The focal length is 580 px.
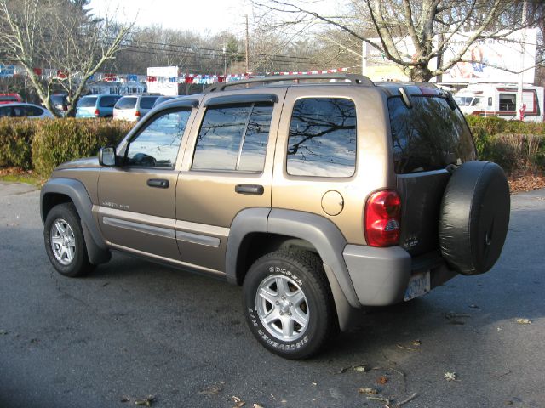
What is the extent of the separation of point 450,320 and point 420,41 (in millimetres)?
7745

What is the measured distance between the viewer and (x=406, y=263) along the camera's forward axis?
3.68 metres

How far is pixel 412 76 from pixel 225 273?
8639 millimetres

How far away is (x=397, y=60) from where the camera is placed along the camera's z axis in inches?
437

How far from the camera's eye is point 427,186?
13.1 ft

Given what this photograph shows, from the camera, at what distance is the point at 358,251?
3713mm

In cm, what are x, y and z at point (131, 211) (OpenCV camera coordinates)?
(-125, 6, 517)

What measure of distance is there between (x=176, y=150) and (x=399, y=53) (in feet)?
26.8

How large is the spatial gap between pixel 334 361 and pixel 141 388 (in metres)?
1.33

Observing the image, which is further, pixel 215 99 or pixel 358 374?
pixel 215 99

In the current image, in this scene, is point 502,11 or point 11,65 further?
point 11,65

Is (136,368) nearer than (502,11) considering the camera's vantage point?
Yes

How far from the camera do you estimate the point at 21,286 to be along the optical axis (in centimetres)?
567

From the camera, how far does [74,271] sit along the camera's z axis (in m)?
5.86

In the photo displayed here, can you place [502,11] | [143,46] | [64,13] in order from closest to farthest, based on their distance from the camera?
[502,11]
[64,13]
[143,46]

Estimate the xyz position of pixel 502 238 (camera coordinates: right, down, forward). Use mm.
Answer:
(1742, 261, 4395)

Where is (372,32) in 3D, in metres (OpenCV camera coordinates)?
(2.16, -3.70, 12.54)

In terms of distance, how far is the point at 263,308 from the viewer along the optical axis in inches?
167

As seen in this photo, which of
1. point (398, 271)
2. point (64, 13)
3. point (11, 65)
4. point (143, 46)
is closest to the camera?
point (398, 271)

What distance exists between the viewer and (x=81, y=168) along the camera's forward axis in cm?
575

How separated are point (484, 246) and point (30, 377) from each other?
3200mm

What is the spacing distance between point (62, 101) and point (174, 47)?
20.1 m

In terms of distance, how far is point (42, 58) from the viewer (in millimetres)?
21156
